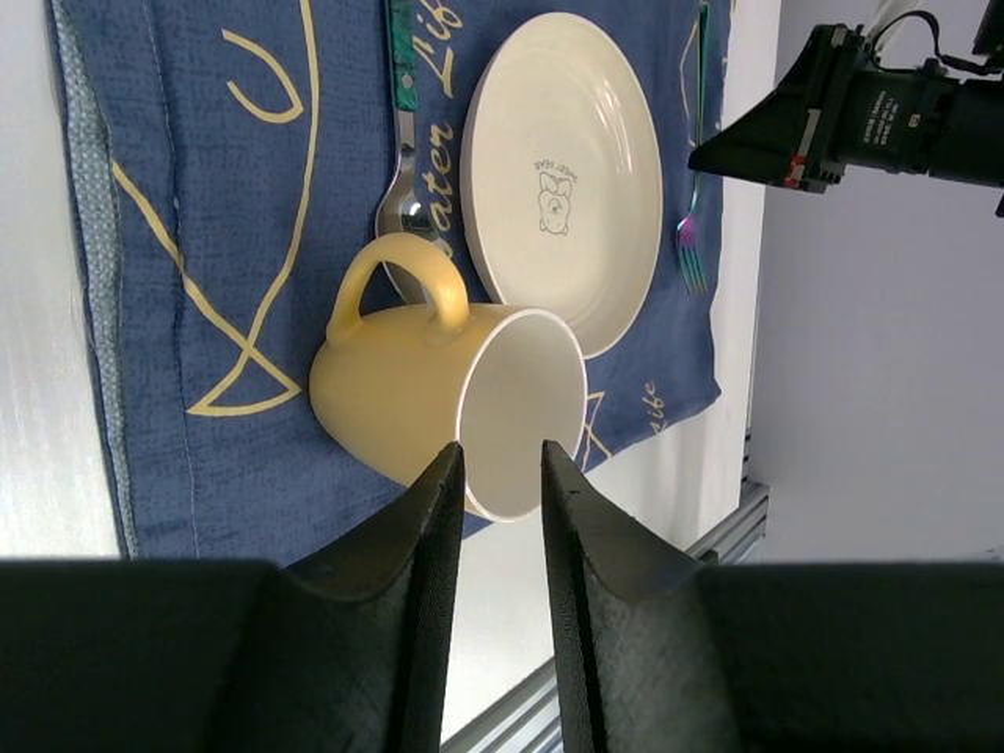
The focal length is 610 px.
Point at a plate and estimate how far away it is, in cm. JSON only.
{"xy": [559, 152], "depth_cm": 37.8}
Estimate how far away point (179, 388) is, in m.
0.225
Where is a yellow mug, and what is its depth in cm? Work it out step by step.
Pixel: (410, 380)
Endpoints: (393, 478), (494, 304)
Size in the image = √((494 - 393)² + (478 - 304)²) = 201 px
Physical size ≈ 7.8 cm
Depth = focal length × physical size / size in the image = 610 × 7.8 / 201 = 23.7 cm
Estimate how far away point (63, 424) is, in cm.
20.2
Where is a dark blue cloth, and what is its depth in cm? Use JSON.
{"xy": [239, 474], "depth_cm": 24.2}
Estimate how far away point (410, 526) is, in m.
0.093
